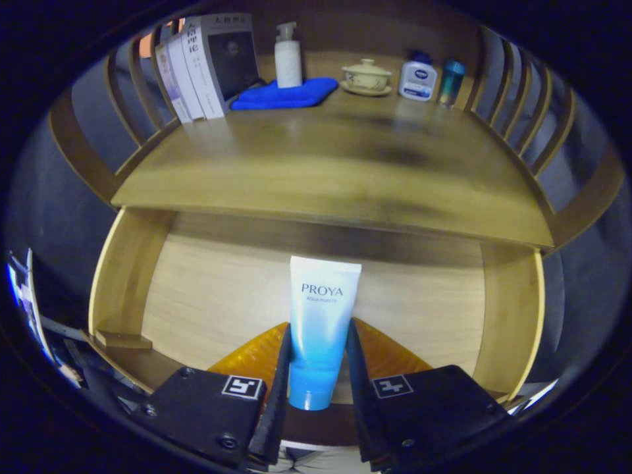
Looking through the camera, point column 466, row 131 is about 217 mm away.
The distance between the lens and point column 374, row 128 is 208 mm.
The Euclidean distance from point column 196, row 111 to point column 345, row 138 measures 262 mm.
Measured from the camera, point column 345, row 138 is 197 mm away.
